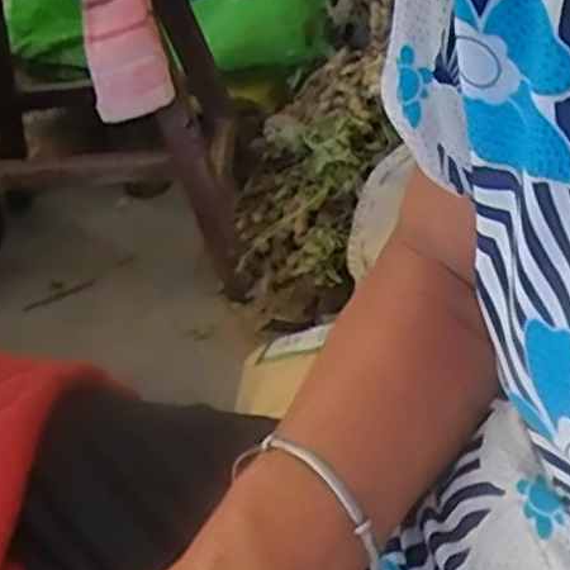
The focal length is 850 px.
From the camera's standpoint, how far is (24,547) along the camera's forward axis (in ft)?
1.372

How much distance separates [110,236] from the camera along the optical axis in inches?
43.44

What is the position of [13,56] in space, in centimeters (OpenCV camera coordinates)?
(-35.5, -29.8, 108.1)

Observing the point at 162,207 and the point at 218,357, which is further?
the point at 162,207

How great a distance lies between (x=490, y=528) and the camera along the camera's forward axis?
0.300 m

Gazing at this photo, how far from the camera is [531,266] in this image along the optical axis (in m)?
0.251

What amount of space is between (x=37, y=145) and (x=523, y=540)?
1.042m

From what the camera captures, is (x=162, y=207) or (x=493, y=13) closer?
(x=493, y=13)

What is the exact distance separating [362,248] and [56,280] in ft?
1.348

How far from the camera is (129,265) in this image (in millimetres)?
1141

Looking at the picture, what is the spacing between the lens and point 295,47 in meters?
1.141

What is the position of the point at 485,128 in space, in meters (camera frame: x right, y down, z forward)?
(0.062, -0.048, 0.258)

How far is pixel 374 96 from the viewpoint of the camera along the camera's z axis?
97.5 cm

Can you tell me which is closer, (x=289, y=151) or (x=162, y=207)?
(x=289, y=151)

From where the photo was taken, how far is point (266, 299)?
91.9 cm

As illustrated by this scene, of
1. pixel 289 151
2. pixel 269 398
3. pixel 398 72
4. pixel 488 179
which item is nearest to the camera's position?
pixel 488 179

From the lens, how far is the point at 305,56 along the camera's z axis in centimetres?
113.9

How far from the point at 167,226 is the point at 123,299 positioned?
0.385 ft

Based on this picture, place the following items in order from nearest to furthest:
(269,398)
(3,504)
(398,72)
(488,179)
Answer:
(488,179)
(398,72)
(3,504)
(269,398)

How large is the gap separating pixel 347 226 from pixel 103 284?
388 mm

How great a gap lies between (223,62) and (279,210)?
23.9 centimetres

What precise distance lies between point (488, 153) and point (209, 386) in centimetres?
69.2

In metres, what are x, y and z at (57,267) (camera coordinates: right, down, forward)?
(-0.288, -0.022, 1.064)
